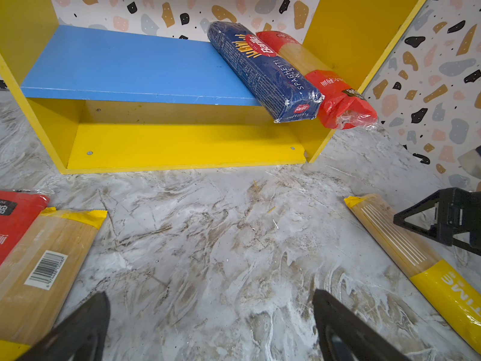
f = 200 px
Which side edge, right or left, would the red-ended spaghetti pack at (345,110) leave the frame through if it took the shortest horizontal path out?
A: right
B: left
A
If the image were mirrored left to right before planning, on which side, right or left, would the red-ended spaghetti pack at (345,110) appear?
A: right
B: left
B
